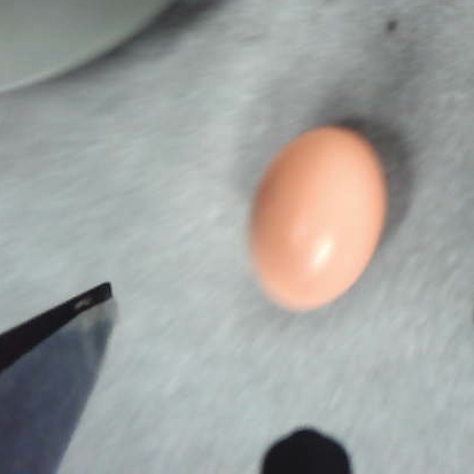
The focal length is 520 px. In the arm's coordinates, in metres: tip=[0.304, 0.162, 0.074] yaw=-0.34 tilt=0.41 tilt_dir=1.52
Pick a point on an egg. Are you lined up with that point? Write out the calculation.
Egg: at (318, 212)
Where the gripper would land: (308, 280)
Gap right in the image: about 0.003 m
Gap up in the image: about 0.021 m
Image right, in the arm's axes = (cos(yaw), sin(yaw)) = (cos(-0.34), sin(-0.34)) = (0.943, -0.333)
Image up, in the arm's axes = (-sin(yaw), cos(yaw)) = (0.333, 0.943)
Move = gap right * image right + gap up * image up = 0.003 * (0.943, -0.333) + 0.021 * (0.333, 0.943) = (0.010, 0.019) m
Goal = tip + move = (0.304, 0.162) + (0.010, 0.019) = (0.314, 0.181) m
Distance to move = sqrt(0.010^2 + 0.019^2) = 0.021 m
Lined up (within 0.02 m)? 0.021 >= 0.02, so no
